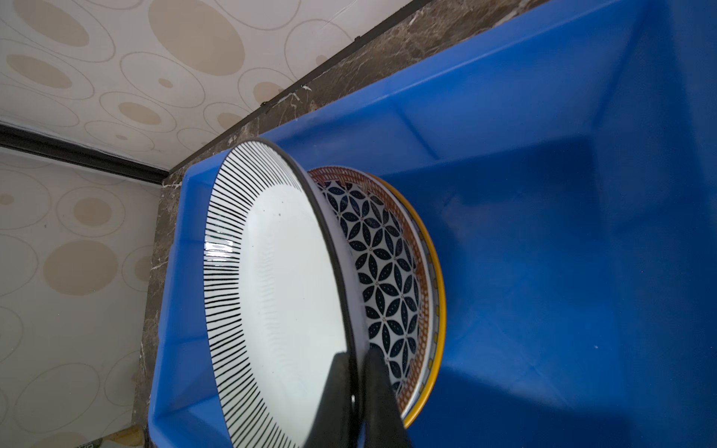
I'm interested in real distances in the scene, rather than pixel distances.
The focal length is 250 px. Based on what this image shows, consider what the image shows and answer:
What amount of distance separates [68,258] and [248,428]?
61.2cm

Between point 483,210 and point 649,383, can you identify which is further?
point 483,210

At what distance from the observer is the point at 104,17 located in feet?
0.959

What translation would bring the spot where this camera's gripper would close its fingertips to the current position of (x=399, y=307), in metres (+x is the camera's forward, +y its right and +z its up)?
(0.050, 0.025, 0.004)

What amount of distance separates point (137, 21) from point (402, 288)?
1.362 feet

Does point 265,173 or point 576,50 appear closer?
point 576,50

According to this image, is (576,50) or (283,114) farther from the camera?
(283,114)

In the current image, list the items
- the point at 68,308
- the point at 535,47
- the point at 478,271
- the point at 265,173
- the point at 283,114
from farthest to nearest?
the point at 68,308 > the point at 283,114 > the point at 478,271 > the point at 265,173 > the point at 535,47

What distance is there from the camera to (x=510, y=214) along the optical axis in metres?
0.171

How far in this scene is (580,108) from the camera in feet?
0.434

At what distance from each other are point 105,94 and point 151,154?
0.597ft

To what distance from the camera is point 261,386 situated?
0.617ft

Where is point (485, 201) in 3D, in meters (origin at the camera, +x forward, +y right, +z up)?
(0.181, 0.091, 0.013)

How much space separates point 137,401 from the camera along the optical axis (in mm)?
499

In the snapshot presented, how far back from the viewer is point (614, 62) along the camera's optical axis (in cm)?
10.4

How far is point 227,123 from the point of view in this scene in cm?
47.4

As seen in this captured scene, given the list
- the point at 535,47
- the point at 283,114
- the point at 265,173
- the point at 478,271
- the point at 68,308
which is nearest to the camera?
the point at 535,47

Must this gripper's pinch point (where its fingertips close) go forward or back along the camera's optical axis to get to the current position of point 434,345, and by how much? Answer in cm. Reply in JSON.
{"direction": "forward", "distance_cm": 5.7}

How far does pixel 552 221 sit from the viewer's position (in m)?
0.157

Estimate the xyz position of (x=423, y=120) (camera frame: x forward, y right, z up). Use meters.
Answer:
(0.148, 0.038, 0.056)

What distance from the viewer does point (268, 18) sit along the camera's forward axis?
0.300 metres

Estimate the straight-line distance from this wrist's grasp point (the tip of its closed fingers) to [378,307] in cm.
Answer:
4.2

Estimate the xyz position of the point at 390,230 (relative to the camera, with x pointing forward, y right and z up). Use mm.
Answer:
(155, 20, -5)

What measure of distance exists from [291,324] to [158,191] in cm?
69.0

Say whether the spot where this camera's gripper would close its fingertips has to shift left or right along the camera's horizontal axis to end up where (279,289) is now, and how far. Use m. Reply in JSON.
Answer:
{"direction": "left", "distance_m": 0.054}

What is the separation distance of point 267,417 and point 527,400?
0.172 metres

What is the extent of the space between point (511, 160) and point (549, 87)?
0.204 ft
